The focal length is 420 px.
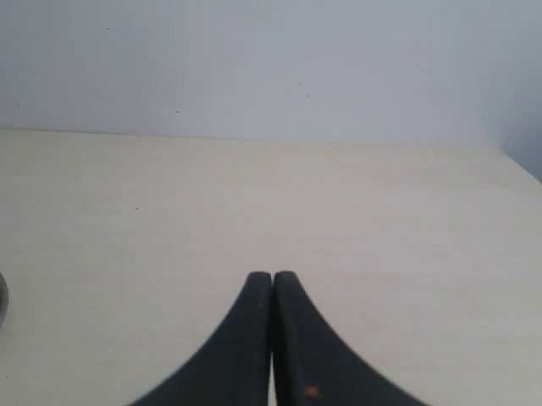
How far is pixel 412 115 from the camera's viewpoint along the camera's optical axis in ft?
2.159

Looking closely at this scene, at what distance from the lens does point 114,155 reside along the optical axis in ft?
1.979

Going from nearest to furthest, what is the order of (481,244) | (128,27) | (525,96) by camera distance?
(481,244) < (128,27) < (525,96)

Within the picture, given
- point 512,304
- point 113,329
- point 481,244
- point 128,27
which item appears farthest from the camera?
point 128,27

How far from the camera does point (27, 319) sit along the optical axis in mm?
343

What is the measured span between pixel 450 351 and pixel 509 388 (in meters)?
0.046

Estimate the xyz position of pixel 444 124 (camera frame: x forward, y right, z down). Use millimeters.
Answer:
(670, 278, -99)

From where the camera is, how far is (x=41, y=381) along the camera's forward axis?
11.69 inches

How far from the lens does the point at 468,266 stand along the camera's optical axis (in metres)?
0.431

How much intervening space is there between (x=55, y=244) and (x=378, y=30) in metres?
0.485

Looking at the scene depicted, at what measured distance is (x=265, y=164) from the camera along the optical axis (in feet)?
1.982

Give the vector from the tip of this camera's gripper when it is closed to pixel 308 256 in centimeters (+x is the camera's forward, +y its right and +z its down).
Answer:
(30.9, 3.9, 3.8)

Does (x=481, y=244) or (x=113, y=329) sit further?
(x=481, y=244)

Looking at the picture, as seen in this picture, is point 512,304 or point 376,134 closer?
point 512,304

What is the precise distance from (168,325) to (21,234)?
8.10 inches

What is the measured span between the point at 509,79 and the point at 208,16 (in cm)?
45.1

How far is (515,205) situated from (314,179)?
0.259 meters

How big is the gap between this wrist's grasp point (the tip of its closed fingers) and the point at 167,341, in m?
0.243

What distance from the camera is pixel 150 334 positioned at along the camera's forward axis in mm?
336

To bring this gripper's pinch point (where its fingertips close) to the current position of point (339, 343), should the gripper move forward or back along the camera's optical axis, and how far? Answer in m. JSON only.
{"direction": "back", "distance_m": 0.040}

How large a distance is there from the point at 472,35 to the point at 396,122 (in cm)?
15.5

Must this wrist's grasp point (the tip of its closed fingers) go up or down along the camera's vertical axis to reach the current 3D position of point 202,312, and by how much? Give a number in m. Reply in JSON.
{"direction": "down", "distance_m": 0.074}

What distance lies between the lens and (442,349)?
1.106 ft

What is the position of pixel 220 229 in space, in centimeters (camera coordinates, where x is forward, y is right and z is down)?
(46.1, -5.4, 4.7)

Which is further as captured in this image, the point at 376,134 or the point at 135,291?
the point at 376,134

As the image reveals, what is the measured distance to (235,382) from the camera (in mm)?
66

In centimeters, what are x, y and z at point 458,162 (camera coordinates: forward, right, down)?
(64.8, 29.1, -3.7)
